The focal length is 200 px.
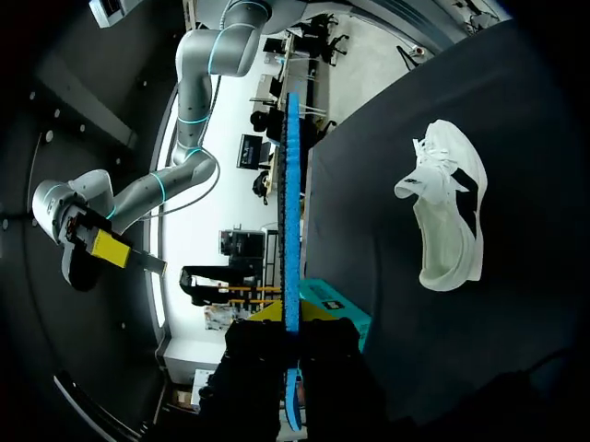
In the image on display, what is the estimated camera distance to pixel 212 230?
300.8 centimetres

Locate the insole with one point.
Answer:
(291, 212)

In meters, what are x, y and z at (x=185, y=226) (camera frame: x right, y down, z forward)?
(-1.790, 0.022, 2.887)

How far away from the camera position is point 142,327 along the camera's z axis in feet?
7.573

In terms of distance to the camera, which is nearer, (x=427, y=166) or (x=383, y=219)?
(x=427, y=166)

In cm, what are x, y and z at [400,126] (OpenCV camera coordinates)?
(26.9, -24.9, 39.0)

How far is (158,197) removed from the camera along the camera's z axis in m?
0.429

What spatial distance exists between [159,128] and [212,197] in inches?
59.94

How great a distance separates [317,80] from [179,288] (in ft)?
15.689

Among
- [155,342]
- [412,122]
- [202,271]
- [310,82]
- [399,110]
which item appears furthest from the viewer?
[310,82]

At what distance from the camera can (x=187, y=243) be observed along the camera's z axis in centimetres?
290.8

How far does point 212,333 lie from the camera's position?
308.0 cm

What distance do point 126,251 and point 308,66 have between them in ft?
15.739

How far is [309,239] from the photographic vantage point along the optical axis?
0.983m

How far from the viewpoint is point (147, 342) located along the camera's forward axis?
2.319 metres

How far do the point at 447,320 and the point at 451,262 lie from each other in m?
0.137

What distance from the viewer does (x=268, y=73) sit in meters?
3.072

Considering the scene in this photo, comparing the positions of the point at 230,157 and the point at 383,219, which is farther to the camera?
the point at 230,157
